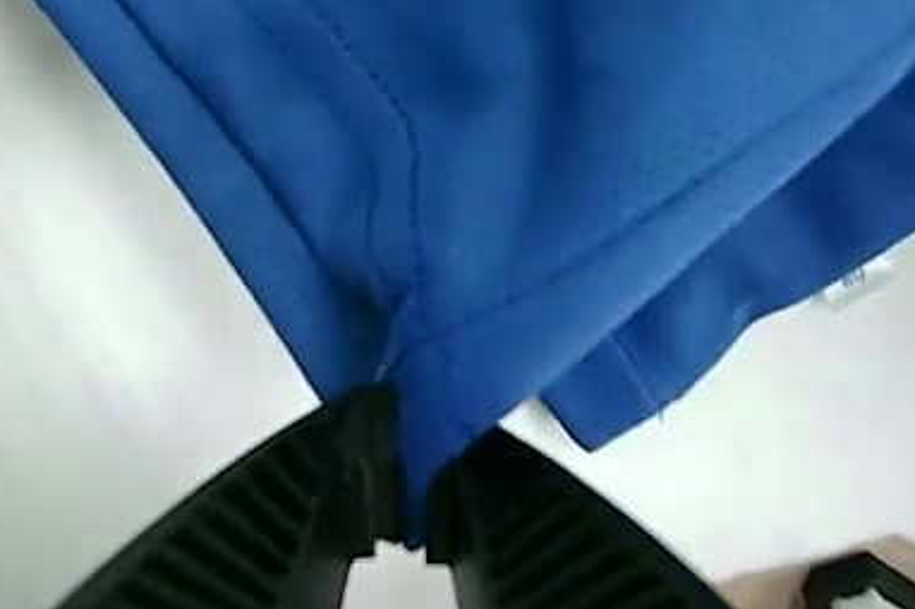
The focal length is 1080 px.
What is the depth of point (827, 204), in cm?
18.4
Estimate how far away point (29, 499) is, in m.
0.221
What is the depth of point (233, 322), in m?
0.201
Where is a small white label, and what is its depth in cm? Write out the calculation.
Location: (877, 272)
Edge pixels: (823, 301), (892, 266)
Size in pixels = √((892 − 823)² + (301 − 266)²) = 77 px
Actual size ≈ 1.4 cm
Distance from the camera = focal length × actual size ÷ size in pixels = 1080 × 1.4 ÷ 77 = 19.6 cm
